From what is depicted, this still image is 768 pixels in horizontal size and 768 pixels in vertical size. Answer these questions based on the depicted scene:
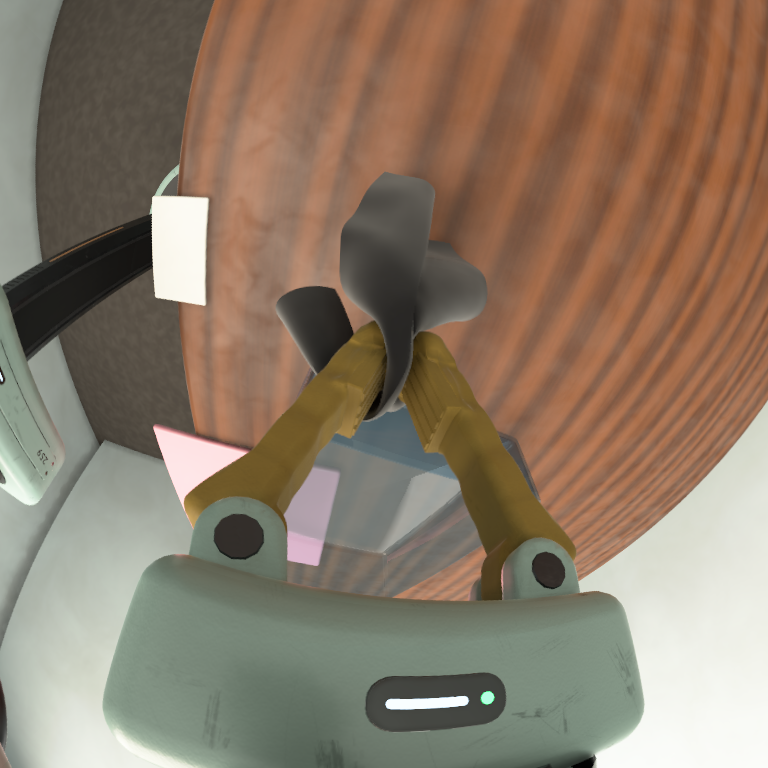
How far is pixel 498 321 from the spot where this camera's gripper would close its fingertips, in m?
0.18

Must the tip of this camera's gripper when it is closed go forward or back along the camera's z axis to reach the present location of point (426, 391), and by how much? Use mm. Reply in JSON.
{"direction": "back", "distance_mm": 23}

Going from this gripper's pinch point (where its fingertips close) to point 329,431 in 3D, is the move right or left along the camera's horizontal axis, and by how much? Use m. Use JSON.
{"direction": "left", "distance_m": 0.021}

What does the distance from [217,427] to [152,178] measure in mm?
998

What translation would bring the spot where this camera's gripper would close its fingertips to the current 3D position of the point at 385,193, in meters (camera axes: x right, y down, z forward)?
(-0.005, -0.079, 0.006)

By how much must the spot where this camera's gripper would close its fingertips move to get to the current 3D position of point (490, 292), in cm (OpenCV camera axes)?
(8.4, -6.6, 13.0)

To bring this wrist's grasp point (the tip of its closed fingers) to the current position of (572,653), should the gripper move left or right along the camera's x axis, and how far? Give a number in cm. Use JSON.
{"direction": "right", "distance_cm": 2.4}

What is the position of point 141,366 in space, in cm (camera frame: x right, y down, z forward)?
(-108.3, -7.8, 122.0)

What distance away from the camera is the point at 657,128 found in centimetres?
15.5

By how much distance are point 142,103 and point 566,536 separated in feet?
4.45

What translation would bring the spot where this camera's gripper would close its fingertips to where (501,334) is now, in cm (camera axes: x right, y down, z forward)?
(10.1, -3.3, 15.3)

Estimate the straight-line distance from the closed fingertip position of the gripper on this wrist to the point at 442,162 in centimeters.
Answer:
16.8

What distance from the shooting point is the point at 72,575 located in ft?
2.97

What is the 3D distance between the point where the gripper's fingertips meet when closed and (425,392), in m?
0.03

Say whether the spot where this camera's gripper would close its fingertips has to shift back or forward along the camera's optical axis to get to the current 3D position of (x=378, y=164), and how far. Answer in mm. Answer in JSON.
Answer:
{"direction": "forward", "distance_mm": 71}

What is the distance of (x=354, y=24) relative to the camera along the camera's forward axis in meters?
0.14

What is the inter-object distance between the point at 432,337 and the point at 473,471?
5.2 centimetres

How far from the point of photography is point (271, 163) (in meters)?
0.20

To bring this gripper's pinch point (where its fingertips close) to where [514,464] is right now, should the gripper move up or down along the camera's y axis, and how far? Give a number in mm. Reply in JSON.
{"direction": "down", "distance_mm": 34}

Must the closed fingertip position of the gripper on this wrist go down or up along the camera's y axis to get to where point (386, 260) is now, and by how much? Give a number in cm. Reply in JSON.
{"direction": "up", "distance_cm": 3.1}
